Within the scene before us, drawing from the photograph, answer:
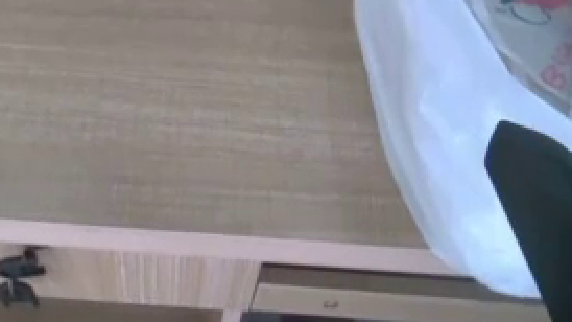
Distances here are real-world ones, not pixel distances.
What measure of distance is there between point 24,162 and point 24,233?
1.61 inches

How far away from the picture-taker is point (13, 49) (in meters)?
0.414

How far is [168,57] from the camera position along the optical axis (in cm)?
43.1

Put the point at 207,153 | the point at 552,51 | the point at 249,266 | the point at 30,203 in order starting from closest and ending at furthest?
1. the point at 30,203
2. the point at 207,153
3. the point at 249,266
4. the point at 552,51

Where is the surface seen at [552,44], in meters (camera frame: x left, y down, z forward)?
(-0.165, -0.073, 0.480)

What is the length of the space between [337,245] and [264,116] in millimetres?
91

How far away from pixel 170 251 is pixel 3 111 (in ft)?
0.427

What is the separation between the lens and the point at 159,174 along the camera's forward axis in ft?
1.246

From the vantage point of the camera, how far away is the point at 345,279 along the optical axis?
46.9 cm

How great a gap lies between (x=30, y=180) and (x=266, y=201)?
0.130 m

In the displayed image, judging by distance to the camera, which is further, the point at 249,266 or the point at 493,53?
the point at 249,266

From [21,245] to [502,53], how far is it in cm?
31.8

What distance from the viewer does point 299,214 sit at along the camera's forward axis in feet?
1.251

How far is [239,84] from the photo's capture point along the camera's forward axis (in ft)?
1.403

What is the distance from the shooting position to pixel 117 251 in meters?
0.373

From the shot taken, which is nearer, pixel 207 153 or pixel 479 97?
pixel 479 97

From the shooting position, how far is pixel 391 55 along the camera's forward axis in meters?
0.374

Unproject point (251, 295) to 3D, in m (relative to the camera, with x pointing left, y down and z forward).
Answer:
(0.025, 0.092, 0.472)

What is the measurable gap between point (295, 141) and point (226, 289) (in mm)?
119

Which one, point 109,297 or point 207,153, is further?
point 109,297

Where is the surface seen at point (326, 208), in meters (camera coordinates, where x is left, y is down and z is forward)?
(-0.020, 0.026, 0.387)

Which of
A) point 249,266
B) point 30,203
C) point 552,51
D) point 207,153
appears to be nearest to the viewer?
point 30,203

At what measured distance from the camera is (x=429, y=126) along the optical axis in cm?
34.0
